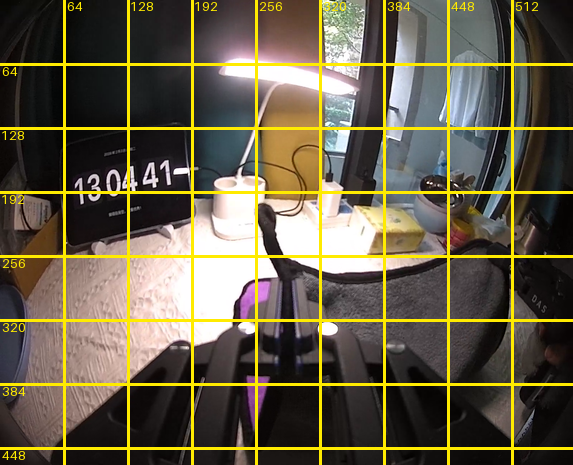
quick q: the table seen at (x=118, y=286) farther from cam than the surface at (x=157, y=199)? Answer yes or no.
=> no
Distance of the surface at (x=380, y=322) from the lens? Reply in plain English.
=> 5.4 inches or so.
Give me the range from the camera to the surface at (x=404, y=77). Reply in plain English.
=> Its depth is about 64.3 inches.
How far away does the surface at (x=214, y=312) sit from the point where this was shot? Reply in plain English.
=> I'd estimate 9.0 inches.
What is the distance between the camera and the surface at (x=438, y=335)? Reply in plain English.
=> Depth: 4.9 inches.
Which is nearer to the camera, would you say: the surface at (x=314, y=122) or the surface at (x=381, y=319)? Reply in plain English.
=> The surface at (x=381, y=319), by the look of it.
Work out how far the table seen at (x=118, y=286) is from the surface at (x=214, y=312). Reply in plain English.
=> Somewhere around 5.6 inches.
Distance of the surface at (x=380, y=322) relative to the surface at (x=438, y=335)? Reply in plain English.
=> I get 2.1 inches.
